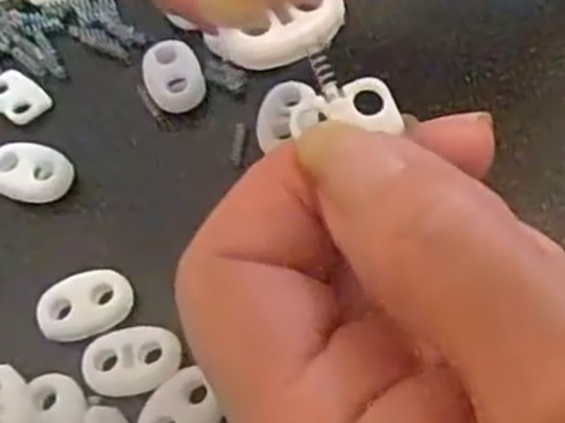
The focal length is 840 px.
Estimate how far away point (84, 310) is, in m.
0.199
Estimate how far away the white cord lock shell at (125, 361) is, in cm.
19.2
